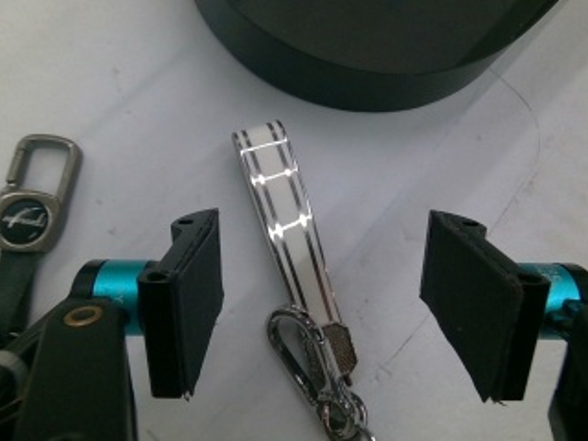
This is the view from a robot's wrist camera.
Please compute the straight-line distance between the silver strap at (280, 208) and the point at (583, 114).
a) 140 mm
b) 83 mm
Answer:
a)
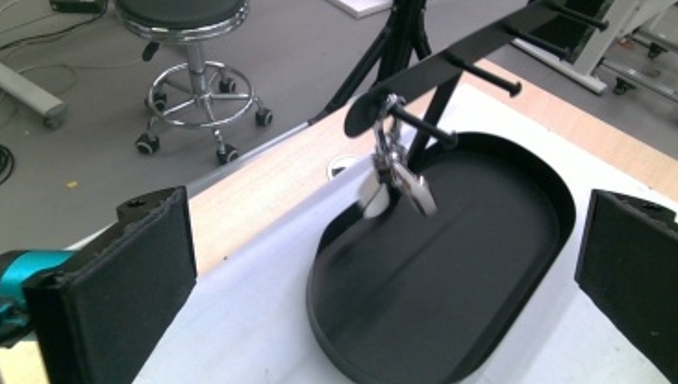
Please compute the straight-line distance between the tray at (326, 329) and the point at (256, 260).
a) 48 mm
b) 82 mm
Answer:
b)
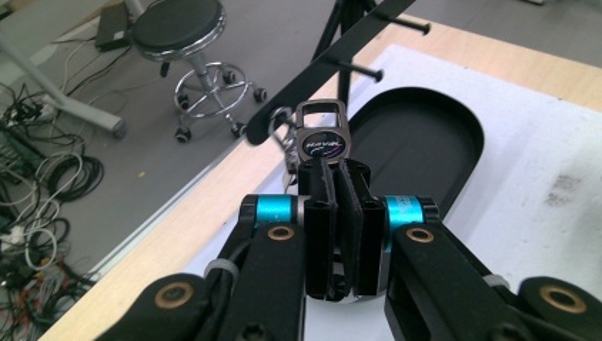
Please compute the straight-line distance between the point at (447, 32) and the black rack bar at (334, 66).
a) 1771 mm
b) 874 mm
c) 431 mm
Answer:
c)
